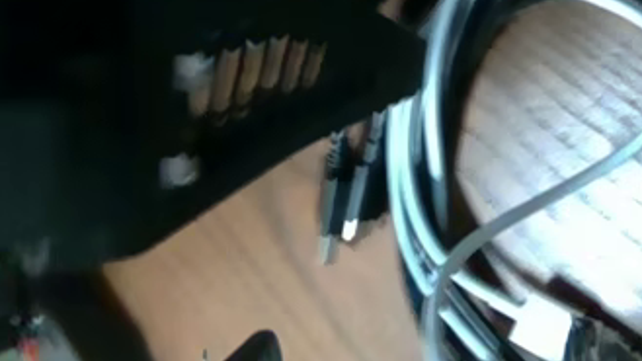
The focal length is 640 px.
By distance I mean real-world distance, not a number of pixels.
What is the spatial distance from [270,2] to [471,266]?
9.3 centimetres

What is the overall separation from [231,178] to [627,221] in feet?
0.28

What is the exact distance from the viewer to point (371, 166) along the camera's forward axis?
0.18 meters

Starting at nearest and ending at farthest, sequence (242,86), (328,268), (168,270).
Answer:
(242,86), (328,268), (168,270)

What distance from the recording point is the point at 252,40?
0.11 meters

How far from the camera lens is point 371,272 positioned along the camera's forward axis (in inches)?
7.77

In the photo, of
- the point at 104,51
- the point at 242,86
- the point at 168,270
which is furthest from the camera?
the point at 168,270

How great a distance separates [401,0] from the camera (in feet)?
0.53

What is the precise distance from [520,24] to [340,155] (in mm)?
68

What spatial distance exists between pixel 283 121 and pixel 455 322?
73mm

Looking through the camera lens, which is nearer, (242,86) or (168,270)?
(242,86)

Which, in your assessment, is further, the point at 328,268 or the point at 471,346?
the point at 328,268

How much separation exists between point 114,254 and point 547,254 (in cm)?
9.5

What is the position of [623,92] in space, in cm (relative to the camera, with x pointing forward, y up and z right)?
(12.3, 1.8, 6.2)

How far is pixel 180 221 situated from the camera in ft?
0.40

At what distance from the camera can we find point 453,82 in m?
0.15

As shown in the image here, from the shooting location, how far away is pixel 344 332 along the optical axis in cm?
21.7

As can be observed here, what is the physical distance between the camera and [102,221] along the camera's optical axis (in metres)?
0.11

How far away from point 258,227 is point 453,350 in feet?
0.32

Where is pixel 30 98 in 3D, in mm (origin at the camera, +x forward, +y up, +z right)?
(88, 11, -38)

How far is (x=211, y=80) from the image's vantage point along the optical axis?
4.31 inches

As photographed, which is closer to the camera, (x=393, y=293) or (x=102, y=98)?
(x=102, y=98)

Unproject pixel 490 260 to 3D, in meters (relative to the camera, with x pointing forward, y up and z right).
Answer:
(0.161, -0.021, 0.044)
